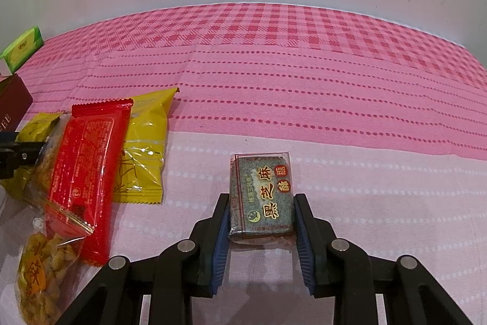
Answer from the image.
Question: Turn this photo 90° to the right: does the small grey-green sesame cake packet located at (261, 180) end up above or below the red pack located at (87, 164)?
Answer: below

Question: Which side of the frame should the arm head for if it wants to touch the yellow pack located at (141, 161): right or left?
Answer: left

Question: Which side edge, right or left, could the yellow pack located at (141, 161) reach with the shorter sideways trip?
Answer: left

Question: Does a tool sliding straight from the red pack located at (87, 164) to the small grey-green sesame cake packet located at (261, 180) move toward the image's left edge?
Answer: no

